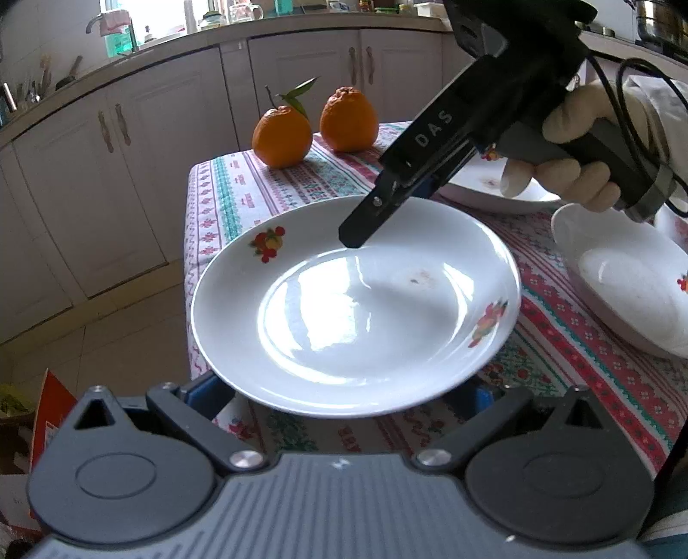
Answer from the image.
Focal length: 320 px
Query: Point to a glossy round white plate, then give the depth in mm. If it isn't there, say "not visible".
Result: x=353, y=310, 189 mm
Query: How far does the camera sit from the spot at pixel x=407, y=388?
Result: around 129 mm
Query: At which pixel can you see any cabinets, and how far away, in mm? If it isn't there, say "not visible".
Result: x=128, y=163, 786 mm
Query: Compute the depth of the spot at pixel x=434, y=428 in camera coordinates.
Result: around 137 mm
